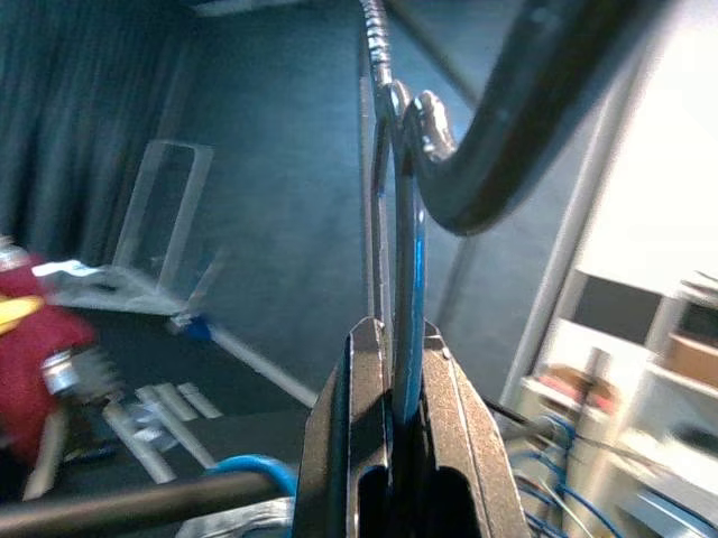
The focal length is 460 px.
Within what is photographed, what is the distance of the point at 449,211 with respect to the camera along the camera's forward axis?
0.217 feet

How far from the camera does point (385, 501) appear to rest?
66 mm

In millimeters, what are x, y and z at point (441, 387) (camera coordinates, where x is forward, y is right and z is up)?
(75, 13, -19)

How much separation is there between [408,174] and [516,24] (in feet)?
0.085

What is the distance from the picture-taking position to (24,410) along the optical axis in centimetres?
95.8

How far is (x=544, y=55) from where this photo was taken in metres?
0.060

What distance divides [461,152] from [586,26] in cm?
2.2

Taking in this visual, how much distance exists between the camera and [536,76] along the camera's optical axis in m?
0.061

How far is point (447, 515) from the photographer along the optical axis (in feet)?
0.218

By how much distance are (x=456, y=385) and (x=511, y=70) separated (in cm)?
4.9

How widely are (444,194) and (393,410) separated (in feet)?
0.116

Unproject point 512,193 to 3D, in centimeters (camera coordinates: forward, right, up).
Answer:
(6.5, 2.1, 1.1)

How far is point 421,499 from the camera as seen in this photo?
0.068m

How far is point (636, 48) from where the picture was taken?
6.1cm

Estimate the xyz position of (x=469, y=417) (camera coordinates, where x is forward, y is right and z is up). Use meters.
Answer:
(0.071, 0.016, -0.023)

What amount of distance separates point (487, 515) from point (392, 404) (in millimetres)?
21

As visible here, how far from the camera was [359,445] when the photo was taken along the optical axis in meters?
0.068
